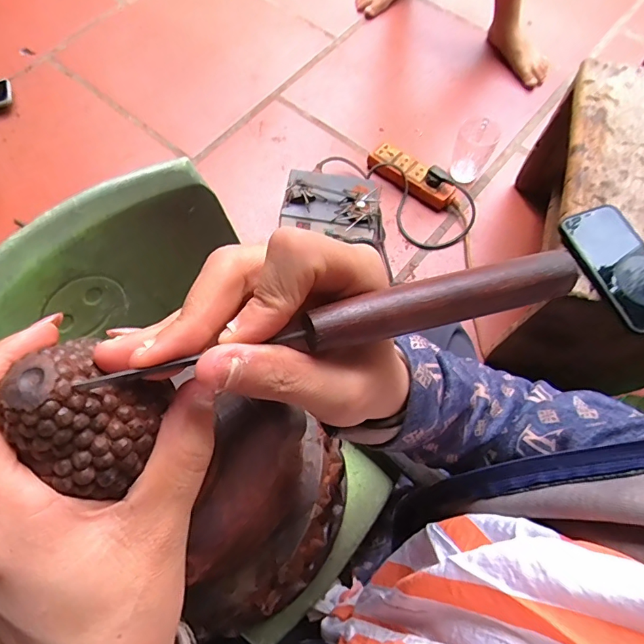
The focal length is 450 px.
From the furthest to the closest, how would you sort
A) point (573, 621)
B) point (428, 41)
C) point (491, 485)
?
point (428, 41) > point (491, 485) > point (573, 621)

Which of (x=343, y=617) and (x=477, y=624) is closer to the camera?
(x=477, y=624)

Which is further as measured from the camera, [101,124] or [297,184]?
[101,124]

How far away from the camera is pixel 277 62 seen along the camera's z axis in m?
1.035

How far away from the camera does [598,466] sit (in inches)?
9.43

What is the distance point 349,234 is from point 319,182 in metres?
0.127

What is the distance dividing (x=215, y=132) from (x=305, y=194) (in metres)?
0.328

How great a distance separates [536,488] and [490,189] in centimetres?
78.1

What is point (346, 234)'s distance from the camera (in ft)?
2.582

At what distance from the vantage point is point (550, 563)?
0.215 metres

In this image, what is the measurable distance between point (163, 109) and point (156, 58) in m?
0.150

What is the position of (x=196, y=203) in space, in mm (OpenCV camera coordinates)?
(-105, -99, 376)

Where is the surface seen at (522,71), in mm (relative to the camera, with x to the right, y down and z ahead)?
(434, -541, 969)

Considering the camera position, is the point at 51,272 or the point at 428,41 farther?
the point at 428,41

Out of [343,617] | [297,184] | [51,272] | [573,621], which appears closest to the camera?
[573,621]

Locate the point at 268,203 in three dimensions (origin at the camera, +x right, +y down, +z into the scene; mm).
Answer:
(-108, -237, 899)

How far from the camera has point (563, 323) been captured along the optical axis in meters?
0.599

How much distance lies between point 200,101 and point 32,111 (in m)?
0.353

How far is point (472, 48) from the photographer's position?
3.297ft

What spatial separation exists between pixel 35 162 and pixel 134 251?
2.437 ft

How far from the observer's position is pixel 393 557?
34.7 centimetres

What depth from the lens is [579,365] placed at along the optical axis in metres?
0.681

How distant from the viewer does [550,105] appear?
3.028 ft
